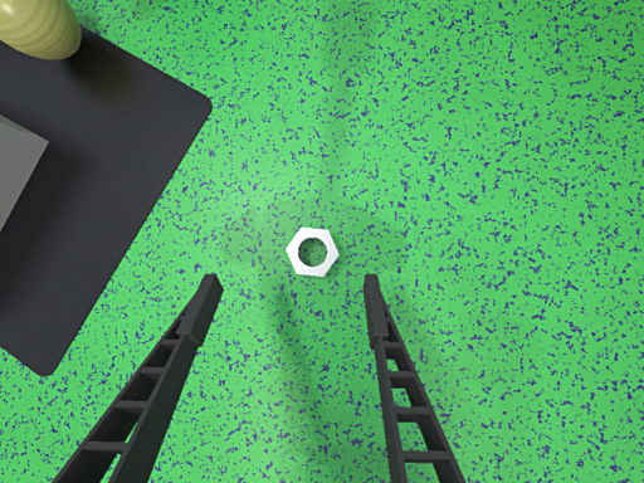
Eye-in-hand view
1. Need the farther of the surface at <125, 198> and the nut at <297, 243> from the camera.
The surface at <125, 198>.
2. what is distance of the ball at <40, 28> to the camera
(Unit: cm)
About 16.7 cm.
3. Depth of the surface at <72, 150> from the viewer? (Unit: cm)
About 19.8 cm.
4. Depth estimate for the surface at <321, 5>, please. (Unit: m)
About 0.189 m.
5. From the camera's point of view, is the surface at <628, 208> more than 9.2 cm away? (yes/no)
Yes.
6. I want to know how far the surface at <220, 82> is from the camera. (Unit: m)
About 0.192 m.
